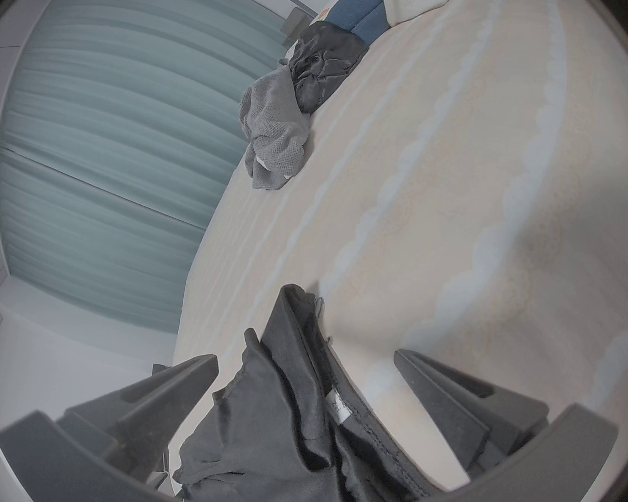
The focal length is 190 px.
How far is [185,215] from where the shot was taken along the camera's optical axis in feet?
4.482

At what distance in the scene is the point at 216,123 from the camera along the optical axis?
1102 mm

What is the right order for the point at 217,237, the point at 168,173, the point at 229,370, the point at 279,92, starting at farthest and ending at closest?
the point at 168,173 → the point at 217,237 → the point at 279,92 → the point at 229,370

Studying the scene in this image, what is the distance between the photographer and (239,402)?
15.9 centimetres

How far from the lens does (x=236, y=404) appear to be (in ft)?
0.526

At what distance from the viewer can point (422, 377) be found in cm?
6.4

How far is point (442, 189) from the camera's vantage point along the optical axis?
0.099 meters

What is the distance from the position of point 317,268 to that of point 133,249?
196.8cm

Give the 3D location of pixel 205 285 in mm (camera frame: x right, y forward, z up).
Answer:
(-341, 548, -105)

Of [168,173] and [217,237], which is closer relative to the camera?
[217,237]

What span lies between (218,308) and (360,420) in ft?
1.115

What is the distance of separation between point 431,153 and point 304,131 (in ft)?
0.699

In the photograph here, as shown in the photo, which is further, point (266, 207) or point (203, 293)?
point (203, 293)

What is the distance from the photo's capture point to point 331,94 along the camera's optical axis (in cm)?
28.3

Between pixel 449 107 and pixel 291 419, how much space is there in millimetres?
244

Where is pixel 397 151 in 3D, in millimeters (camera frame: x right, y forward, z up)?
(64, 133, 75)

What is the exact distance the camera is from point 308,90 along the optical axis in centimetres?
28.3

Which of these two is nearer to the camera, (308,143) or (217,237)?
(308,143)

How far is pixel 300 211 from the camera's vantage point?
218 millimetres

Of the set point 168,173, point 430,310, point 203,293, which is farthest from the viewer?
point 168,173

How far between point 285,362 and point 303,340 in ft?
0.084

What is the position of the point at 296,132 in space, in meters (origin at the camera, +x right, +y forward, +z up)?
(-0.022, 0.247, 0.166)

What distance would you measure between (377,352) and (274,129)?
280 mm
